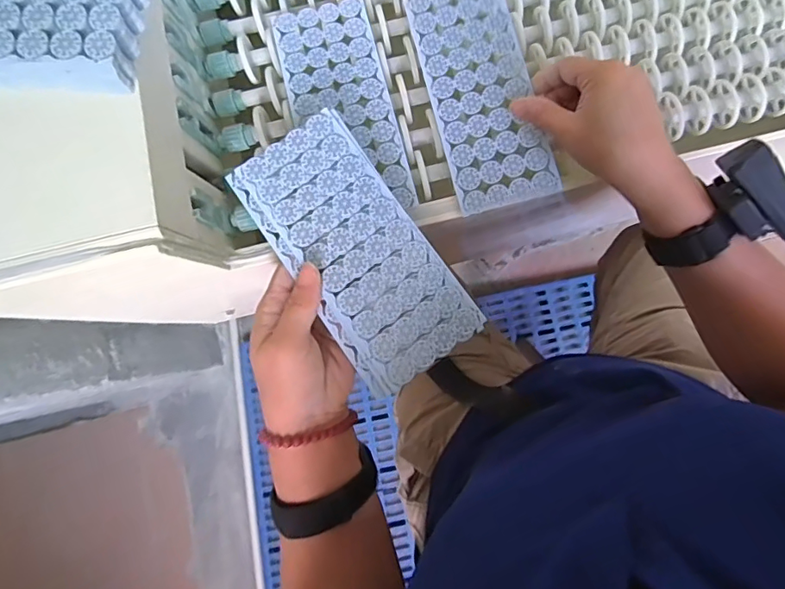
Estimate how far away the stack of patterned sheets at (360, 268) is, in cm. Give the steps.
Edges: (274, 142), (434, 364)
True span ≈ 19.6 cm
Apparent span = sqrt((434 - 274)^2 + (364 - 142)^2) = 274 px
Focal length ≈ 500 px
Distance = focal length * true span / apparent span = 500 * 19.6 / 274 = 35.8 cm
